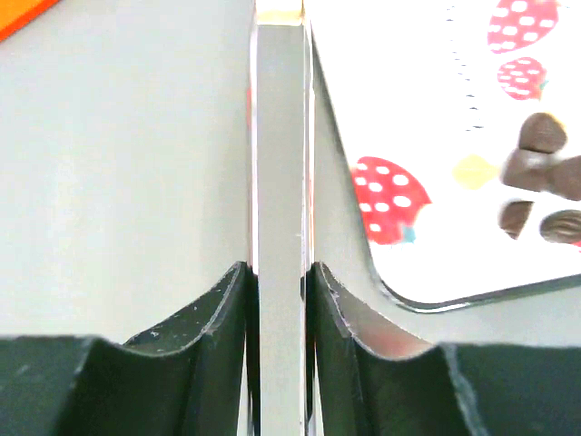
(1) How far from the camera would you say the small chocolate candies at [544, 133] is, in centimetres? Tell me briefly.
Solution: Looks like 24.4 cm.
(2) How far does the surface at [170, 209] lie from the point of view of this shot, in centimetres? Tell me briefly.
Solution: 31.5 cm or so.
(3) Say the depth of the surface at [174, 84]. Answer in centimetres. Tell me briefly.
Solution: About 31.0 cm from the camera.
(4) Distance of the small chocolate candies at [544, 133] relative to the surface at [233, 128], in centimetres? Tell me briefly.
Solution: Roughly 23.2 cm in a straight line.
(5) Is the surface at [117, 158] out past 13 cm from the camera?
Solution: Yes.
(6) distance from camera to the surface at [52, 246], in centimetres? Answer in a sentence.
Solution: Its depth is about 34.2 cm.
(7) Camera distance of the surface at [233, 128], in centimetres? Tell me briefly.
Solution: 30.1 cm from the camera.
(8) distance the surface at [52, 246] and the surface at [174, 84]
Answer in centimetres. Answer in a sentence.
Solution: That's roughly 19.7 cm.
